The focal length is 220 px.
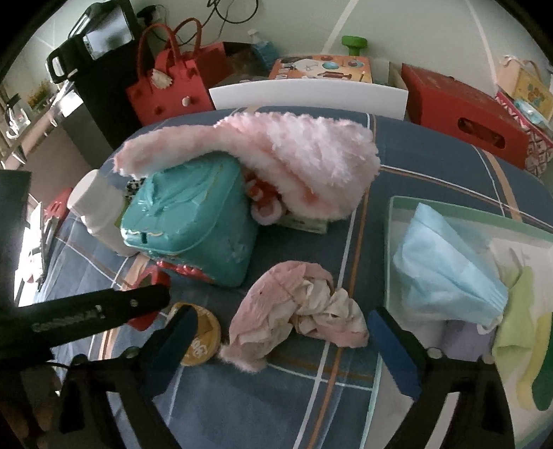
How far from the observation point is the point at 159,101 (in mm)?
469

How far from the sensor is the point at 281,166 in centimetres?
13.2

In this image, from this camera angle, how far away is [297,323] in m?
0.129

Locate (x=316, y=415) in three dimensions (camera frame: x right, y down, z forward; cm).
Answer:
(2.7, 12.8, 10.2)

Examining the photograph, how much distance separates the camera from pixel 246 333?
0.359 ft

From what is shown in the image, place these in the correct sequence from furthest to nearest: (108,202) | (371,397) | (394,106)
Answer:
1. (394,106)
2. (108,202)
3. (371,397)

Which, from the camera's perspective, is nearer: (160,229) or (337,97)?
(160,229)

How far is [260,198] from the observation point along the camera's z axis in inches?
5.91

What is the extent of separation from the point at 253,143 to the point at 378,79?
0.619 metres

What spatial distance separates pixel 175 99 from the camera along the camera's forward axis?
45.7 cm

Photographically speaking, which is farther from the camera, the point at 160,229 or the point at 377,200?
the point at 377,200

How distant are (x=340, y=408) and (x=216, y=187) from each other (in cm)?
16.6

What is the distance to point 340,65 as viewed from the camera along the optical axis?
15.23 inches

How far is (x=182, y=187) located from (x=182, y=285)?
10.1 centimetres

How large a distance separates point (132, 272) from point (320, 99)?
0.407 m

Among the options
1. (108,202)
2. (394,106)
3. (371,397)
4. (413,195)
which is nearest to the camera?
(371,397)

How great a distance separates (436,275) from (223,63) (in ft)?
1.965

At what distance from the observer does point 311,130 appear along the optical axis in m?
0.093

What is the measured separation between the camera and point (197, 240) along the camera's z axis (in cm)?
10.9

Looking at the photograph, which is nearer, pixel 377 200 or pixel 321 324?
pixel 321 324

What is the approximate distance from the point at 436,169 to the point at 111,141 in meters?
0.779

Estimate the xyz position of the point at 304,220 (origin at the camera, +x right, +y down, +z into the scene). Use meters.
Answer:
(0.023, -0.003, 0.178)

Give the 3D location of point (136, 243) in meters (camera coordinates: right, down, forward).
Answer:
(-0.088, 0.010, 0.116)
